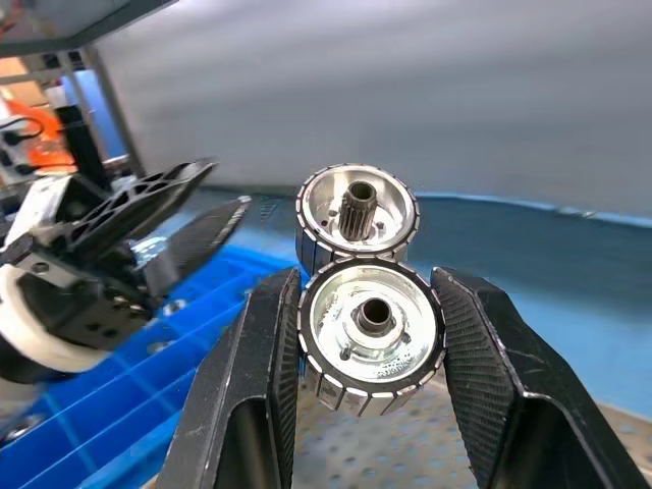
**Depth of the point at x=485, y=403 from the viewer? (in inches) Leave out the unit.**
2.7

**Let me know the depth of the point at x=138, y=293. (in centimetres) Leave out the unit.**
18.2

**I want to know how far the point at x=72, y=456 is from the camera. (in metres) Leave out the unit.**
0.272

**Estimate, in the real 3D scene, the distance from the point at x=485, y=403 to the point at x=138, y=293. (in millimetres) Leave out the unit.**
159

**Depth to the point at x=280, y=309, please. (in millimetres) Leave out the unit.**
79

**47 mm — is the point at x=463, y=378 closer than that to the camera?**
no

